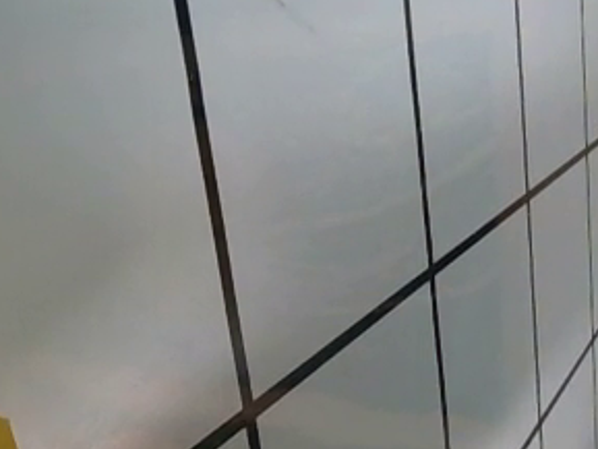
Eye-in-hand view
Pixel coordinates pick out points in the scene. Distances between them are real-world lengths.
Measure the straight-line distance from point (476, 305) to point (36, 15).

about 7.9 inches

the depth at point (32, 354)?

about 4.8 inches

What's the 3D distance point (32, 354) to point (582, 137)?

about 13.6 inches

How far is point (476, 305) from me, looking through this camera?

about 11.3 inches

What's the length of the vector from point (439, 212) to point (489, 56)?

about 2.7 inches

